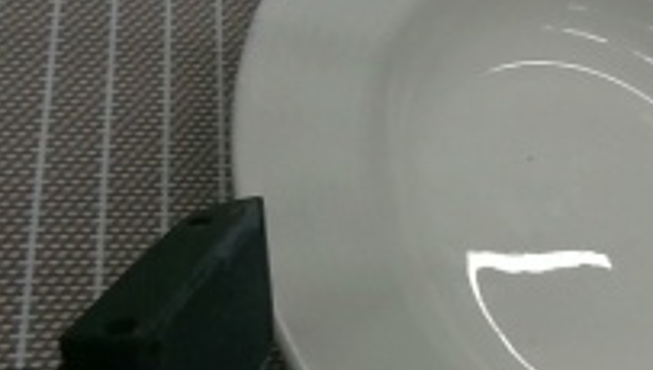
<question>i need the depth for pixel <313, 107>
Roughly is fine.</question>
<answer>Approx. 6 inches</answer>
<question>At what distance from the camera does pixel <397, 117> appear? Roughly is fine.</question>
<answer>Approx. 7 inches</answer>
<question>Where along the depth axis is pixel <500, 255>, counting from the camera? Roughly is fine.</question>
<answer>Approx. 7 inches</answer>
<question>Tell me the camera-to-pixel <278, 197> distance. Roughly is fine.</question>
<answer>Approx. 5 inches</answer>
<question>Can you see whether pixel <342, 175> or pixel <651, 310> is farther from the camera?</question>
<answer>Pixel <651, 310></answer>
